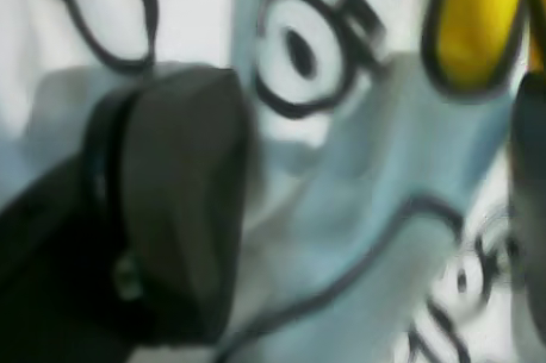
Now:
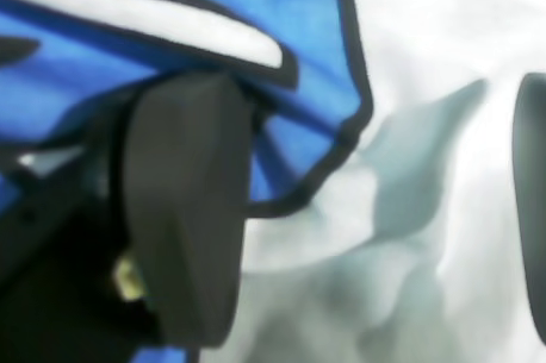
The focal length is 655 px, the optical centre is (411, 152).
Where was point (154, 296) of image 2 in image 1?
on the gripper
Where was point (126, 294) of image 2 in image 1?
on the gripper
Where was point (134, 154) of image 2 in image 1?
on the gripper
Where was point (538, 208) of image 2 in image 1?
on the gripper
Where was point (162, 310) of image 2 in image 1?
on the gripper
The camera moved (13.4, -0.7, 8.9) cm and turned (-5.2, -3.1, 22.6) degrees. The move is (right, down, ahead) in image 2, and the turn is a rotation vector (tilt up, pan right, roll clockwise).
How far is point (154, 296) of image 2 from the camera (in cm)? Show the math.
Same point in image 1: it moves with the camera, so can't triangulate
Estimated depth ≈ 8.2 cm
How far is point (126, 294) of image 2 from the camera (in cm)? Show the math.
Same point in image 1: it moves with the camera, so can't triangulate
Estimated depth ≈ 8.2 cm
